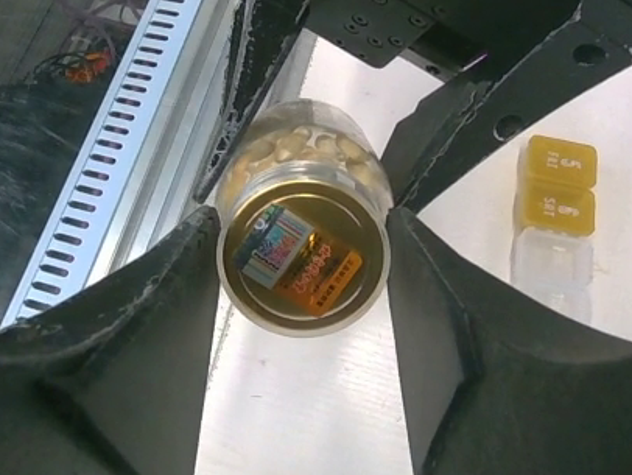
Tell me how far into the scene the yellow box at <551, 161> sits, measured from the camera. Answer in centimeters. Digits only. 35.8
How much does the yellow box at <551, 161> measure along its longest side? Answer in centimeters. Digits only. 4.3
